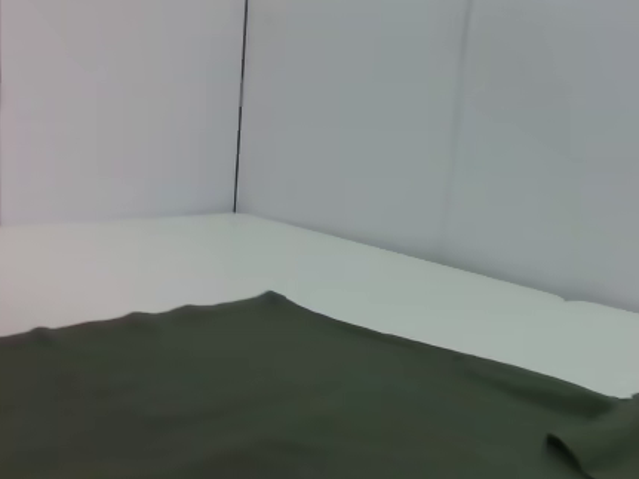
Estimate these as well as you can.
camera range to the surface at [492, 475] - 20.3 inches
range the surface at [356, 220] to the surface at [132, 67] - 14.1 inches
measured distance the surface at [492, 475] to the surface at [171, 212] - 34.3 inches
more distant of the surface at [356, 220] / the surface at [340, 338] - The surface at [356, 220]
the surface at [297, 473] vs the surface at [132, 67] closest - The surface at [297, 473]
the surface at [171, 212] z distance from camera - 51.6 inches
